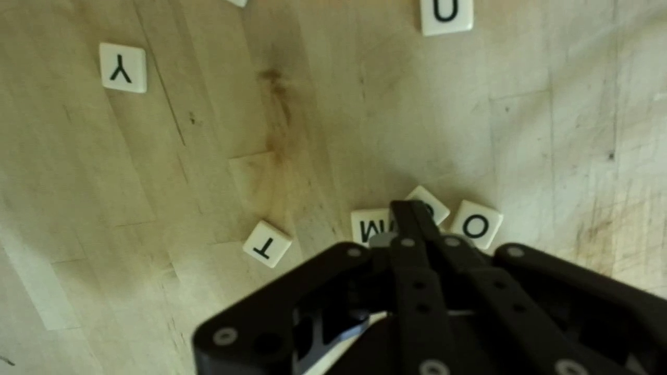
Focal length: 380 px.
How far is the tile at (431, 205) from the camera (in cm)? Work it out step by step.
True span ≈ 2.0 cm
Endpoints: (411, 191), (446, 217)
Span in pixels = √((446 − 411)² + (217 − 191)²) = 44 px
Distance from the camera = focal length × true span / span in pixels = 380 × 2.0 / 44 = 17.3 cm
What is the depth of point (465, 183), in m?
0.168
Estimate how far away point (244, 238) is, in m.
0.190
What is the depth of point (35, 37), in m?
0.168
